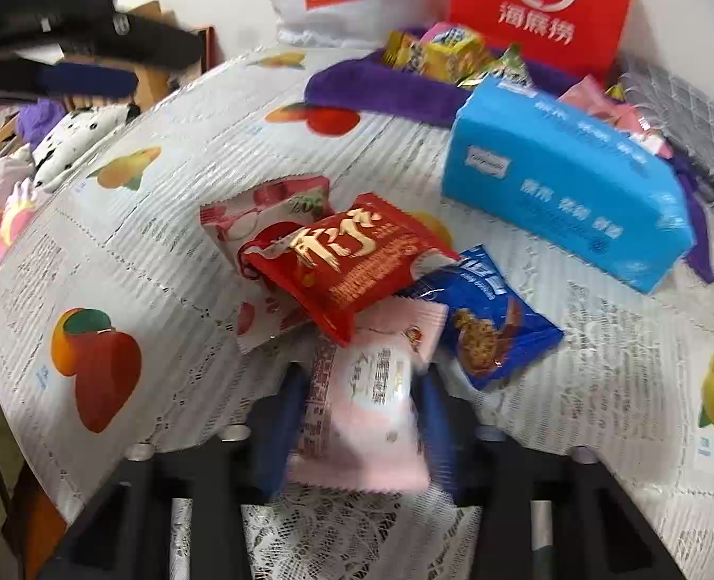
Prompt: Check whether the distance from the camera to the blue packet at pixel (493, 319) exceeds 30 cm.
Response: No

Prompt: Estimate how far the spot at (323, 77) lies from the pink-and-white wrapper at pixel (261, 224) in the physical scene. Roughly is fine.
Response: The 3D distance between the pink-and-white wrapper at pixel (261, 224) and the spot at (323, 77) comes to 19 cm.

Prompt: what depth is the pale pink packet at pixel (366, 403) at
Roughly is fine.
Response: The range from the camera to the pale pink packet at pixel (366, 403) is 10 cm.

